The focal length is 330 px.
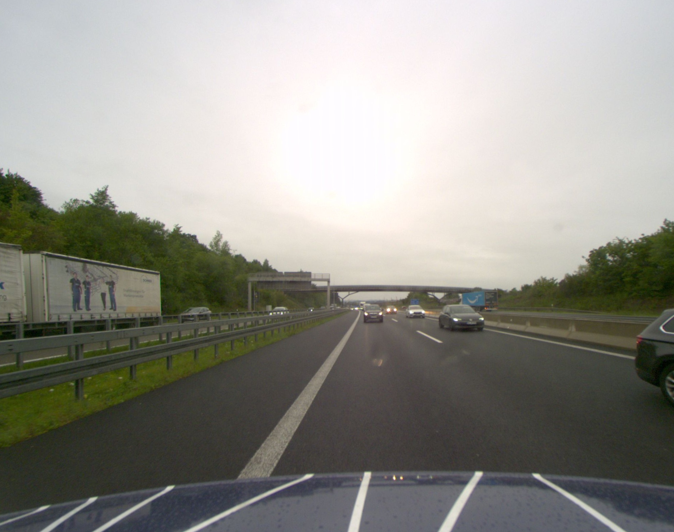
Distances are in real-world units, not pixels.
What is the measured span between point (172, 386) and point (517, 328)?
15607 millimetres

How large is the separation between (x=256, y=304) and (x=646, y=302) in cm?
6611

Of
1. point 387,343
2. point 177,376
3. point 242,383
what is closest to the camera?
point 242,383

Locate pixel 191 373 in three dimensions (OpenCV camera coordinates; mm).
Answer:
(-3576, 2710, 8299)

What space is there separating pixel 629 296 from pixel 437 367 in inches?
1733

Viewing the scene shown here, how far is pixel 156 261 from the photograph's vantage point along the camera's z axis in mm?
42322

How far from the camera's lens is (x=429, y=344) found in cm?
1253

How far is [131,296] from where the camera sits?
20.8 m

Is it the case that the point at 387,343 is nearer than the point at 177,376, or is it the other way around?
the point at 177,376

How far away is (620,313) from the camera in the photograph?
3203 centimetres

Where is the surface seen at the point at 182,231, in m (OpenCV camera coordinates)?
(-23.07, -4.81, 53.67)

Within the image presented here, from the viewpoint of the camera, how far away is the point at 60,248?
3893cm

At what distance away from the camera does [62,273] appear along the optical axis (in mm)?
16570

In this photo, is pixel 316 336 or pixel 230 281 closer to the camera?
pixel 316 336

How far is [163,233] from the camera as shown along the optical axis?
1869 inches

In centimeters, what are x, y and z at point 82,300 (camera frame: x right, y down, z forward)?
(-1240, 187, 1742)

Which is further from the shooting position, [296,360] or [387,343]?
[387,343]

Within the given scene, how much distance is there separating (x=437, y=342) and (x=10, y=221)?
139 feet

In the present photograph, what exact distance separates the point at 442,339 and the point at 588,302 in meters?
41.5

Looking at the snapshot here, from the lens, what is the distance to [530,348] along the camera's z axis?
10.4 metres

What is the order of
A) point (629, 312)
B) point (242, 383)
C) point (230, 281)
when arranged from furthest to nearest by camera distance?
1. point (230, 281)
2. point (629, 312)
3. point (242, 383)

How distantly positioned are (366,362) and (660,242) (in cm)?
4050

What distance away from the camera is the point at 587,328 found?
10.7 meters
